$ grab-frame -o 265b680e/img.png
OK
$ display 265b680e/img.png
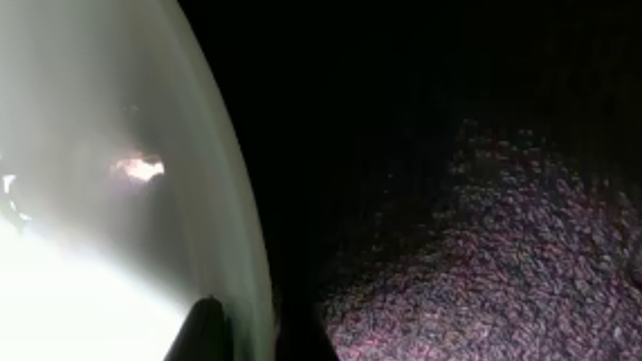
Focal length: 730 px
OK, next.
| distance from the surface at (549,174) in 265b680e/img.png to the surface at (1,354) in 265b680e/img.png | 8.3 centimetres |
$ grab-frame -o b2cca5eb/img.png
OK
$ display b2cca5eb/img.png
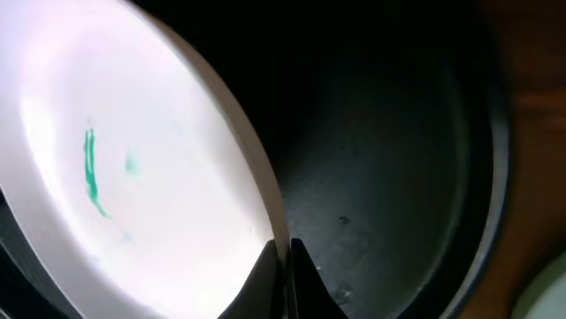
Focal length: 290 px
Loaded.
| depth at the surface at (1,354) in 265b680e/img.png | 11.0 centimetres |
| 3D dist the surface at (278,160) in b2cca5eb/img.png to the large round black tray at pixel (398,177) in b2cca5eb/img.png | 7.5 centimetres |
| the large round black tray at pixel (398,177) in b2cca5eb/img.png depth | 17.6 centimetres |
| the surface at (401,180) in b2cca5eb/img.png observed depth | 17.7 centimetres |
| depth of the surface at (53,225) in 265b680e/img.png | 9.9 centimetres |
